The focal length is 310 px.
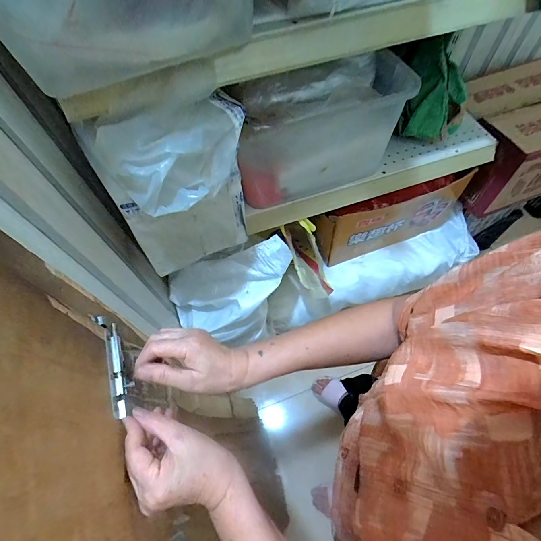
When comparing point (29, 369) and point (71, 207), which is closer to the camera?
point (29, 369)

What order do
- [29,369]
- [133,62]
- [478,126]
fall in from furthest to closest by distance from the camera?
[478,126]
[133,62]
[29,369]

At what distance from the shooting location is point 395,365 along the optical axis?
0.315 meters

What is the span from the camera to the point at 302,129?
0.569m

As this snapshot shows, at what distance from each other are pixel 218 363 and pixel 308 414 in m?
1.042

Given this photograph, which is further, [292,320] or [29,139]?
[292,320]

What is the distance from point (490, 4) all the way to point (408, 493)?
2.130 ft

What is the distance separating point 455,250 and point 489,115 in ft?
1.423

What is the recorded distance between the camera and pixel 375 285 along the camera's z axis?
1.096 metres

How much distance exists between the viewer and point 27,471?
18.7cm

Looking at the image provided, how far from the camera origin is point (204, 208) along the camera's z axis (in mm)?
535

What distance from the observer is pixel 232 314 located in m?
0.756

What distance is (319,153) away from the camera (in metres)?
0.642

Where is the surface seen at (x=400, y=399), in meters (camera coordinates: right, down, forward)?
(0.119, 0.118, 0.287)

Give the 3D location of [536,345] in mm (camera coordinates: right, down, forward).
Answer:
(174, 49, 205)

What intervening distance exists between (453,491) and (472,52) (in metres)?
1.096

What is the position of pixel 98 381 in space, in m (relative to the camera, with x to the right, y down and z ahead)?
(-0.168, 0.108, 0.306)

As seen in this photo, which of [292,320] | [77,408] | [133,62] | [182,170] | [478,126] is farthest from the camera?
[292,320]

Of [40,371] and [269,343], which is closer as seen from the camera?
[40,371]

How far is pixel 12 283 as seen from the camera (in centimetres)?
23.1

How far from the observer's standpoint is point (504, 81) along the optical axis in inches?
38.47

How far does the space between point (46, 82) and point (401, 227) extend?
941 millimetres

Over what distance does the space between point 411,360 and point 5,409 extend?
31.8cm
